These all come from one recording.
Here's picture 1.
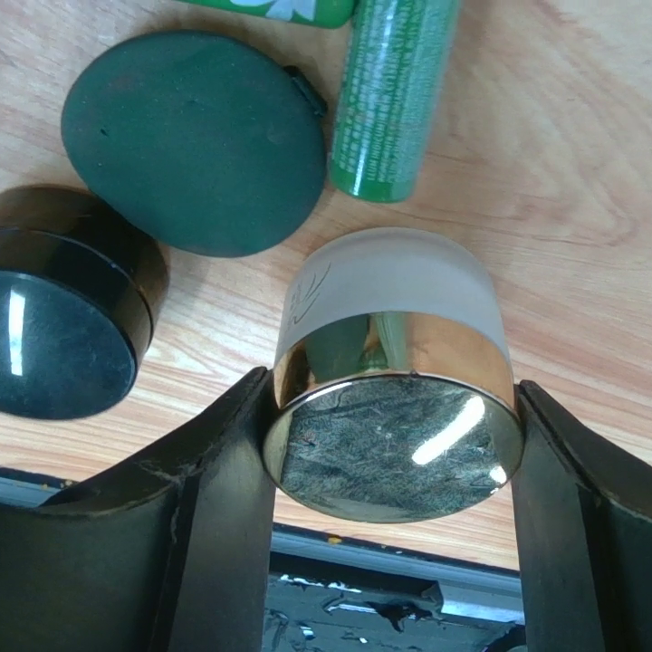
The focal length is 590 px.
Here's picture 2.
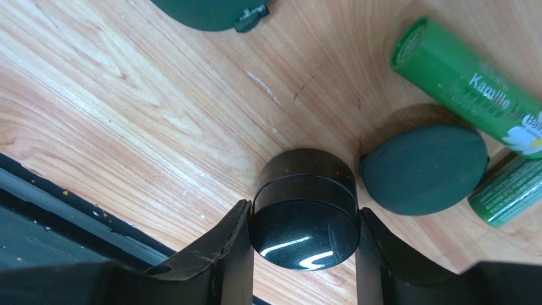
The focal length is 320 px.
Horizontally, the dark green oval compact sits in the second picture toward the right.
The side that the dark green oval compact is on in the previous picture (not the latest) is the left.
